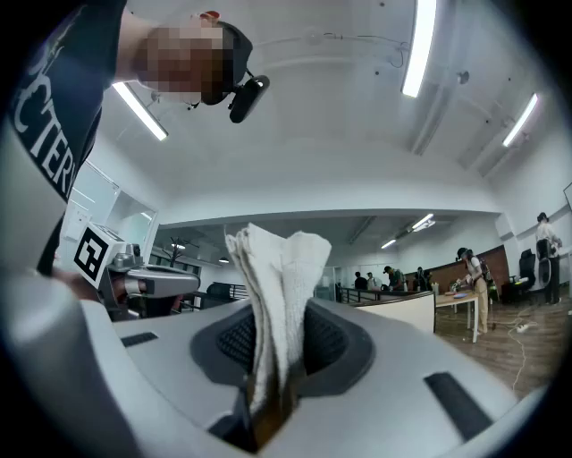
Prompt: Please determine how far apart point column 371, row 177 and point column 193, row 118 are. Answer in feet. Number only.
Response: 10.4

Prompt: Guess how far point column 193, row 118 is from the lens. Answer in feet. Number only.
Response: 5.6

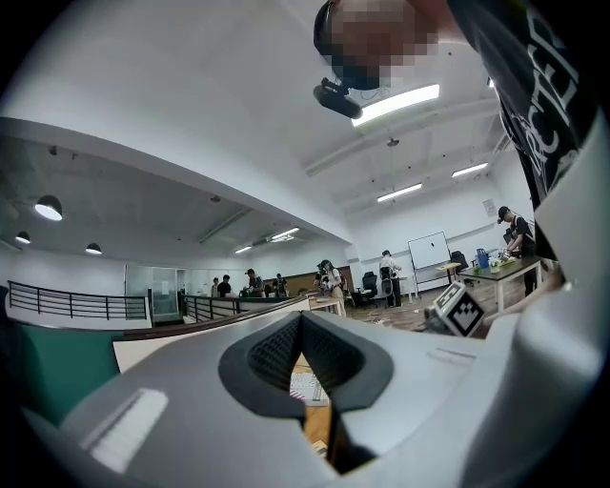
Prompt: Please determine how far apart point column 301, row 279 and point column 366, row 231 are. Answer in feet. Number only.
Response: 9.1

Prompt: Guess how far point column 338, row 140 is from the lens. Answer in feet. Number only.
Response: 8.1

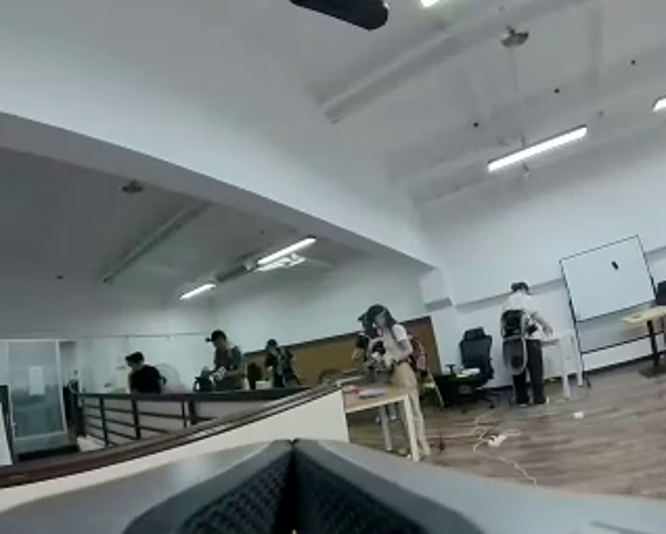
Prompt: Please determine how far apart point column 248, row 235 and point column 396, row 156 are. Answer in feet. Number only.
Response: 7.9

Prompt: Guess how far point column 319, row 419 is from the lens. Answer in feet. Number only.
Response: 4.7

